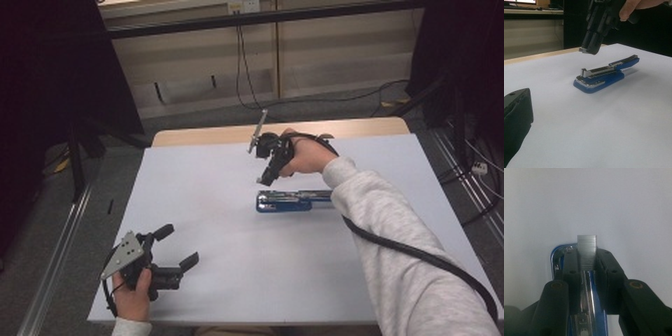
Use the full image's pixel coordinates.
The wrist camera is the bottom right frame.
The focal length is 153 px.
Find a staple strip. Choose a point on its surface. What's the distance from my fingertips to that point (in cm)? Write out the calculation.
Where the fingertips would meet: at (585, 260), depth ≈ 11.2 cm
Staple strip: at (587, 251), depth ≈ 10.0 cm
Forward = object depth - fingertip depth = 10.0 - 11.2 = -1.2 cm
Right of the fingertips ≈ 0.1 cm
Down from the fingertips ≈ -0.7 cm
Distance = √(forward² + right² + down²) = √((-1.2)² + 0.1² + (-0.7)²) = 1.4 cm
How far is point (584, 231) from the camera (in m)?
0.18
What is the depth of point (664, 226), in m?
0.18
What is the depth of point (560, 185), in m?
0.19
